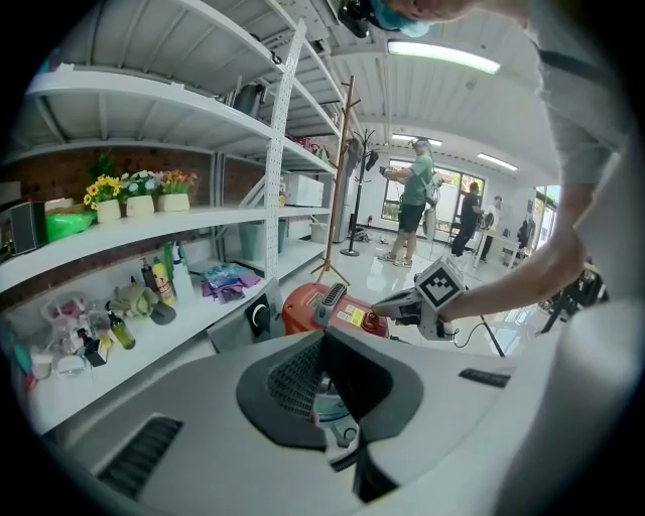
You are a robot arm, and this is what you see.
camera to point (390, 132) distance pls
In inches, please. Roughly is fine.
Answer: Estimated at 125 in.
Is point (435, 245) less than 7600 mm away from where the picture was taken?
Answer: yes
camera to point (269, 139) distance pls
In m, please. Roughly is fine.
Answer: About 0.63 m.
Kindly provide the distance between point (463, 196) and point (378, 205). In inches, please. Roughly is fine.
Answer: Looks like 125 in.
